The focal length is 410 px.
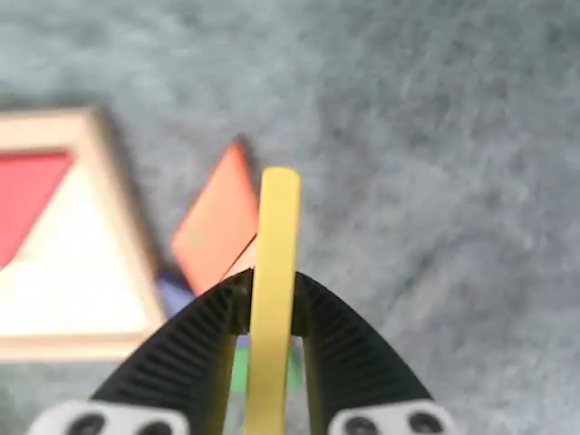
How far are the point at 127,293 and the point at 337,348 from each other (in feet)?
0.443

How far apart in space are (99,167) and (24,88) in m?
0.036

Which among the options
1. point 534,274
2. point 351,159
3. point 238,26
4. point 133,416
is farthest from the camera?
point 534,274

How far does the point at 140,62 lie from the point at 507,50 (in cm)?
11.9

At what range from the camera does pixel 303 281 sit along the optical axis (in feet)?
0.405

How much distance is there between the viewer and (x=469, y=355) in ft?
0.701

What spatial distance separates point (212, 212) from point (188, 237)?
0.018 meters

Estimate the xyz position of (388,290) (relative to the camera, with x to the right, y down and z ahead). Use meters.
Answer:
(0.048, 0.036, 0.190)

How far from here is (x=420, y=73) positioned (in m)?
0.136

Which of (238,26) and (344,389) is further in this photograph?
(238,26)

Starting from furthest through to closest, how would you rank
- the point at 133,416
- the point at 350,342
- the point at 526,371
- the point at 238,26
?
the point at 526,371 → the point at 238,26 → the point at 350,342 → the point at 133,416

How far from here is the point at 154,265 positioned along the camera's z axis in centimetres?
18.5

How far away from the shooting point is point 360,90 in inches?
5.48

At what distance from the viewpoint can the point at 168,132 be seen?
152 millimetres

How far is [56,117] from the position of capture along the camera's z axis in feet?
0.467

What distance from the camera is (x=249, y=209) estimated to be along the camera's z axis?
0.160 metres

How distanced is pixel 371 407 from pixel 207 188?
4.07 inches

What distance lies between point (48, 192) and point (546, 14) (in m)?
0.180

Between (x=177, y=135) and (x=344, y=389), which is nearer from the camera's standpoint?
(x=344, y=389)

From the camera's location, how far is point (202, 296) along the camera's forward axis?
113 mm

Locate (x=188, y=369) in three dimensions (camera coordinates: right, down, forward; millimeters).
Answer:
(-20, 33, 87)

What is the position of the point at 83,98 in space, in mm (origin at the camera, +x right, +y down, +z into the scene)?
(-71, -41, 146)

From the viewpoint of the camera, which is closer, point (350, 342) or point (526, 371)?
point (350, 342)
